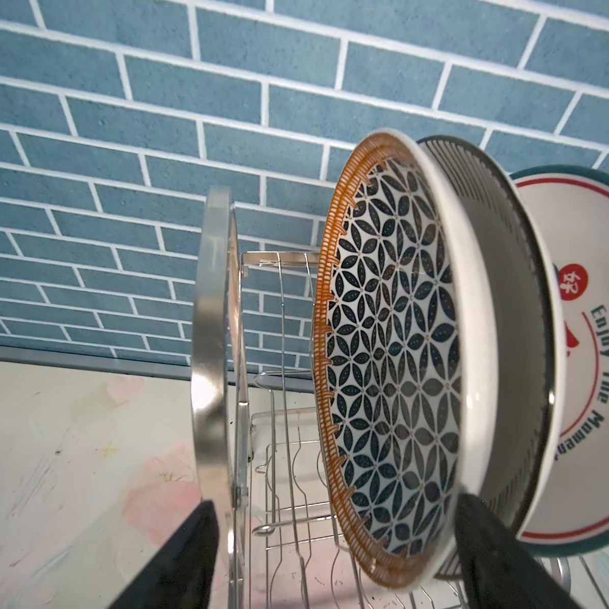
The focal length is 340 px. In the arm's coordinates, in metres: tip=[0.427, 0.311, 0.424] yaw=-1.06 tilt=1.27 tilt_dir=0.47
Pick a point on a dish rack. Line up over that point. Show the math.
Dish rack: pixel (290, 561)
Going straight down, the gripper lands: below the picture
Offset right in the picture ≈ 0.009 m
Offset up in the picture ≈ 0.079 m
Picture right, in the arm's axes = (cos(yaw), sin(yaw)) = (cos(-1.06), sin(-1.06)) = (0.489, -0.872)
Picture up, in the arm's axes = (-sin(yaw), cos(yaw)) = (0.872, 0.489)
Move = offset right * picture right + offset up * picture up = 0.009 * (0.489, -0.872) + 0.079 * (0.872, 0.489) = (0.073, 0.031) m
Goal = tip + move = (0.427, 0.311) + (0.073, 0.031) = (0.500, 0.342) m
Length of the move = sqrt(0.073^2 + 0.031^2) = 0.079 m
Lined up before moving (within 0.02 m)? 0.079 >= 0.02, so no
